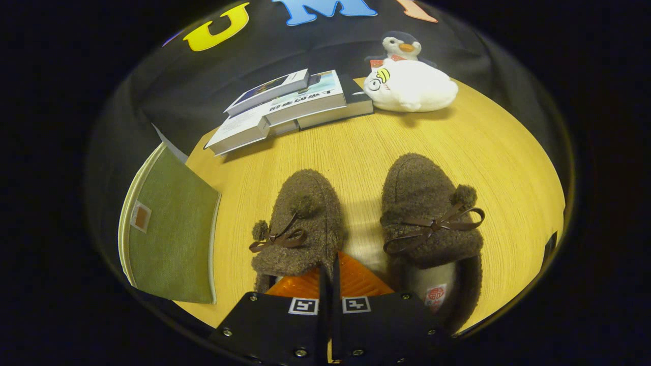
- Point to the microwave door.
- I can't tell, because I don't see any microwave door.
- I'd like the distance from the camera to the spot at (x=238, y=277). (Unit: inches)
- The spot at (x=238, y=277) sits about 7.3 inches away.
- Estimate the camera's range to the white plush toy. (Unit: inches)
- Maybe 8.2 inches.
